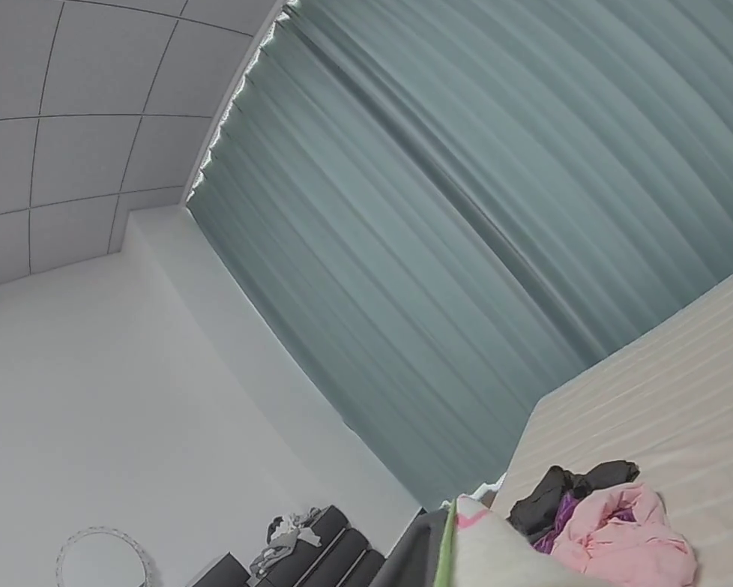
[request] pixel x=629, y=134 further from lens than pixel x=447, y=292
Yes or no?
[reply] No
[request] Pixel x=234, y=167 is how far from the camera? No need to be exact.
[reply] Around 2.6 metres
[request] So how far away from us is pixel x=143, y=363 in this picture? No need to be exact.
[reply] Around 2.5 metres
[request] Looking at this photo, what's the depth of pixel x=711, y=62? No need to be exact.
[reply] Around 1.0 metres
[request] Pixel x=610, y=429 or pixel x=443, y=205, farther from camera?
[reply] Pixel x=443, y=205
